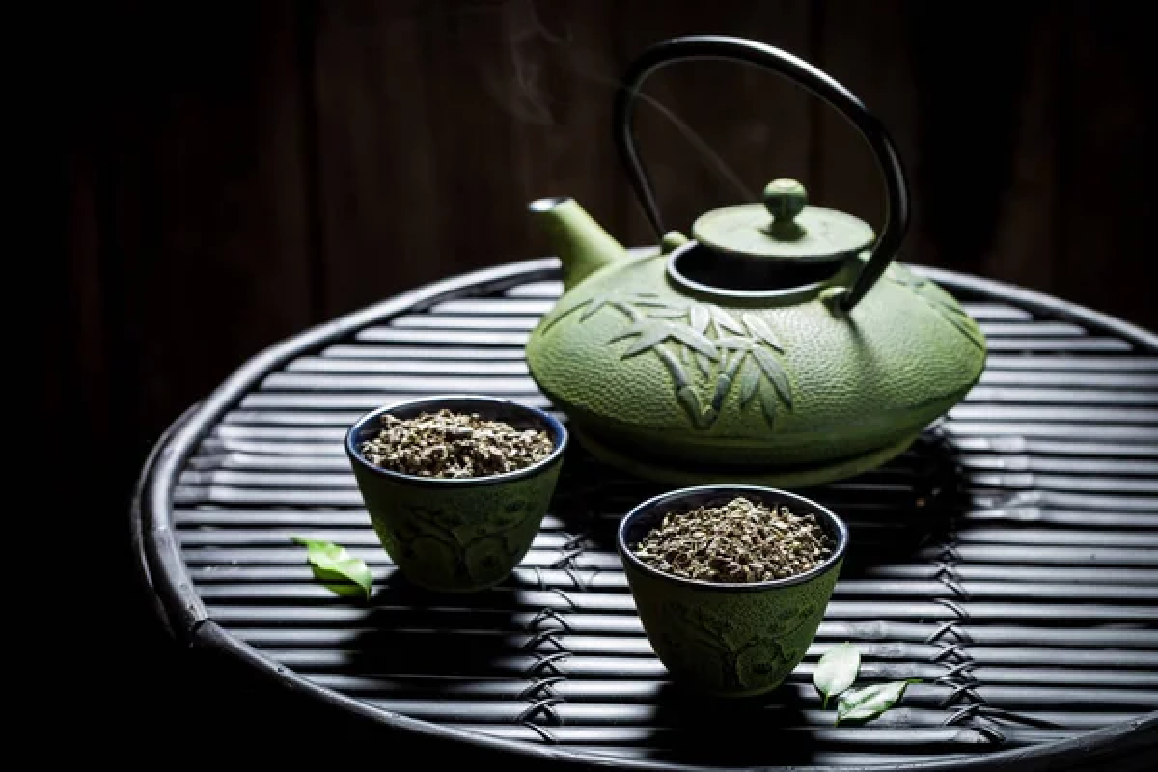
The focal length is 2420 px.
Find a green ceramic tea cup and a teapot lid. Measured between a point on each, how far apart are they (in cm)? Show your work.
Green ceramic tea cup: pixel (728, 610), depth: about 75.6 cm
Teapot lid: pixel (782, 228), depth: about 90.8 cm
Difference in the image plane: about 13.2 cm
Depth difference = 90.8 - 75.6 = 15.2 cm
Total distance = sqrt(difference in the image plane^2 + depth difference^2) = sqrt(13.2^2 + 15.2^2) = 20.1 cm
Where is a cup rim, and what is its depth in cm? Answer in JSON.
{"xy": [726, 491], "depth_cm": 81.0}
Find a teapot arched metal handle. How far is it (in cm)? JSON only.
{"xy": [794, 74], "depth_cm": 87.0}
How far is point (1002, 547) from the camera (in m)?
0.875
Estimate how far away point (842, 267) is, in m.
0.907
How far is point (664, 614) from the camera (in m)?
0.765
